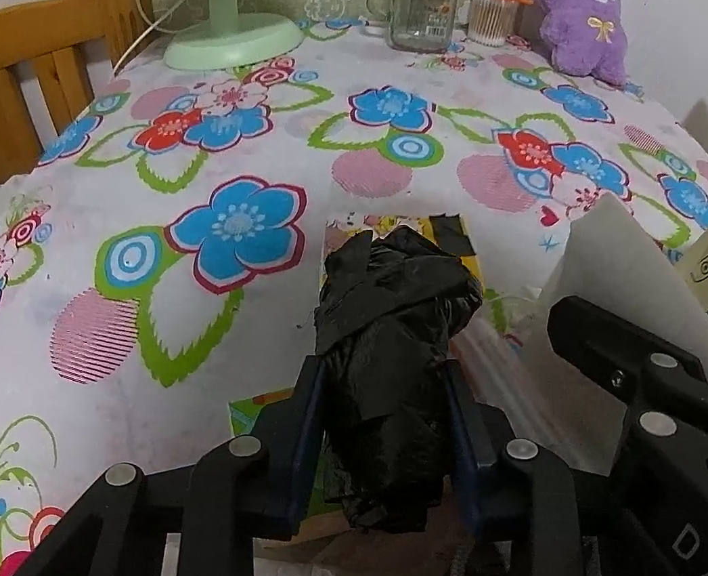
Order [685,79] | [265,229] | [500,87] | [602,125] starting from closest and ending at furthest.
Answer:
[265,229] → [602,125] → [500,87] → [685,79]

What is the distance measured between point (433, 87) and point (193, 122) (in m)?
0.226

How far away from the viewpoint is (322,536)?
121 millimetres

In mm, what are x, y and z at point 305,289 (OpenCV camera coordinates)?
(-24, 1, 211)

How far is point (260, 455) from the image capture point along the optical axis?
74 mm

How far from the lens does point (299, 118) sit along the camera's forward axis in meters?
0.317

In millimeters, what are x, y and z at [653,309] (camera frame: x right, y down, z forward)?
(78, 7, 89)

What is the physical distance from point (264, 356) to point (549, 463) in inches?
5.57

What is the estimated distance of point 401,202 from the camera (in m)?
0.253

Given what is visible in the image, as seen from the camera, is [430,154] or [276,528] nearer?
[276,528]

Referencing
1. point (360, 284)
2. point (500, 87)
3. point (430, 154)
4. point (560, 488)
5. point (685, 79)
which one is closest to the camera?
point (560, 488)

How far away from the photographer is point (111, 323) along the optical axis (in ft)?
0.630

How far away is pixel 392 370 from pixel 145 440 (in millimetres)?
124

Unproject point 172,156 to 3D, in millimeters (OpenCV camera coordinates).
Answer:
(-138, -97, 284)

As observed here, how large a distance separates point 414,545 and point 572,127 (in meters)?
0.368

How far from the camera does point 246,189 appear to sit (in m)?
0.259

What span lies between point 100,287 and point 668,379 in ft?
0.823

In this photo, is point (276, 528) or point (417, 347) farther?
point (417, 347)

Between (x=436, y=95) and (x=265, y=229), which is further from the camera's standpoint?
(x=436, y=95)

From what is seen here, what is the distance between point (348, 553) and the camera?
125mm

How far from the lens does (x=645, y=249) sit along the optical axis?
9.3cm

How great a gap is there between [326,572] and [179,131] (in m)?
0.322

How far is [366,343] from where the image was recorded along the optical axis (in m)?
0.109
